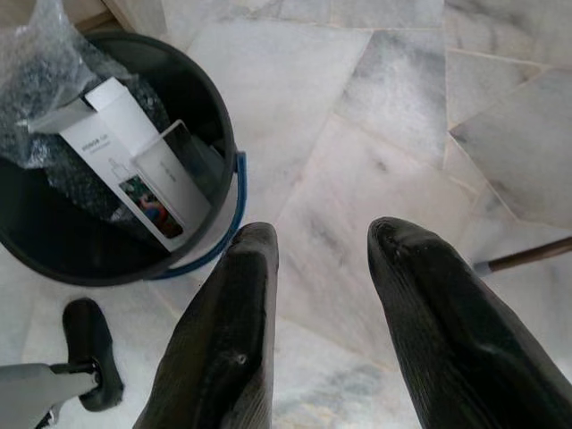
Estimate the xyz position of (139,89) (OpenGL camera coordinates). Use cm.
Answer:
(-20.1, 16.9, -49.7)

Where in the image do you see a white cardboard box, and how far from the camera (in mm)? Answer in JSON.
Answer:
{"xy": [135, 169], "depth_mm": 526}

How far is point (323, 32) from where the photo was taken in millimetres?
720

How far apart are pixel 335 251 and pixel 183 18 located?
55.6cm

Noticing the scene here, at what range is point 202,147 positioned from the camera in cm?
60.2

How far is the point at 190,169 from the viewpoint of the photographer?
59.9cm

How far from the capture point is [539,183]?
0.669 meters

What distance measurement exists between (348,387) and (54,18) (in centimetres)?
66.5

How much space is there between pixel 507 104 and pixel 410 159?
0.219 m

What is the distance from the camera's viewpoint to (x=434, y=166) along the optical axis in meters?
0.678

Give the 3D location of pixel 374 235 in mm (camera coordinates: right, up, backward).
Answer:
(22, -6, -92)

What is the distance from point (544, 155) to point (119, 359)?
0.859m

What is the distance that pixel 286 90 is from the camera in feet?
2.308

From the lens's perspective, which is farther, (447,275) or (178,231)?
(178,231)

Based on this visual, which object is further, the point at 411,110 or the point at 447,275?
the point at 411,110

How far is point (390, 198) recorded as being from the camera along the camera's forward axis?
0.671m

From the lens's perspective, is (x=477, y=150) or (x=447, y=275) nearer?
(x=447, y=275)

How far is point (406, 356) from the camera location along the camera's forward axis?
7.5 cm
